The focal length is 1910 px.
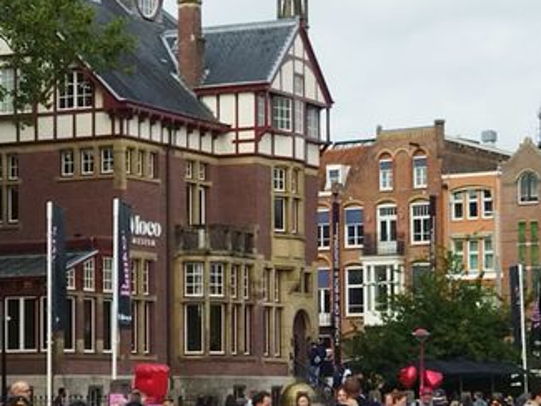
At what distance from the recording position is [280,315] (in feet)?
221

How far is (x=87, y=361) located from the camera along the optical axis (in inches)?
2323

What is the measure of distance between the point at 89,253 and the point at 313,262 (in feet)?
42.1

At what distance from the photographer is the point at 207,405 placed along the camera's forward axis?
205ft

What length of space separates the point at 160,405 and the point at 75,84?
36.7 meters

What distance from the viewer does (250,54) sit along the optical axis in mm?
67411

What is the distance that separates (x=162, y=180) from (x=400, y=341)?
1354 centimetres

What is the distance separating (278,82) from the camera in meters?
67.0

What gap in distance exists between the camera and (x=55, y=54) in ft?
174

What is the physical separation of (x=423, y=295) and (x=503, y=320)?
3.57m

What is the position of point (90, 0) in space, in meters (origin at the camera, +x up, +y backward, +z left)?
(7.06, -66.53, 6.28)

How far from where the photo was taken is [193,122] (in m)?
64.4

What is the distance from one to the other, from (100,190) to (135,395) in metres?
38.1

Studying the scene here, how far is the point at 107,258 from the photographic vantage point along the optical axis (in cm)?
6036

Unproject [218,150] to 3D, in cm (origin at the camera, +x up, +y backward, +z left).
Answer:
(182, -6614, 179)

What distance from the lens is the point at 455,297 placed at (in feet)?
242

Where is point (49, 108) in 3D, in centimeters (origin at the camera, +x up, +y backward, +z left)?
(306, -6194, 720)

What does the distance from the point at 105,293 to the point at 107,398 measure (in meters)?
3.30
